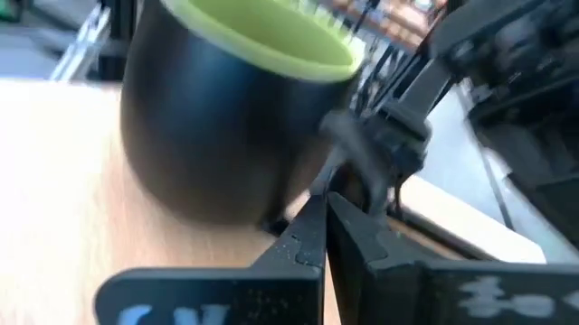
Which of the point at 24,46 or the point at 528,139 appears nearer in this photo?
the point at 528,139

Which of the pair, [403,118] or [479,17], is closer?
[479,17]

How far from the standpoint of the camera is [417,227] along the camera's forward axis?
429 mm

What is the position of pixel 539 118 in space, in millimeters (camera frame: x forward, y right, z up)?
(138, 120, 21)

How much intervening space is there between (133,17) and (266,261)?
39.9cm

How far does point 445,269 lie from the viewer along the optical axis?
3.6 cm

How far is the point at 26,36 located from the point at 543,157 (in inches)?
23.98

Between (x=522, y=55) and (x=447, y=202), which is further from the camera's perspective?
(x=447, y=202)

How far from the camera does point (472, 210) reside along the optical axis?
55.3cm

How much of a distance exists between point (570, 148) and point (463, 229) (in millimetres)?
422

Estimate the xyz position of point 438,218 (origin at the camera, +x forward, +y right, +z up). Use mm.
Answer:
(492, 253, -94)

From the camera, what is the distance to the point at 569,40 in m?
0.12

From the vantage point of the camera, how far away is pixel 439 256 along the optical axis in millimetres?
405

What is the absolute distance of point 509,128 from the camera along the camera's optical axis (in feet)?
0.48

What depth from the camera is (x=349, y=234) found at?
0.239 feet

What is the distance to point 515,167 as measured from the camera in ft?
0.46

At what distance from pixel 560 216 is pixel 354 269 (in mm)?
121
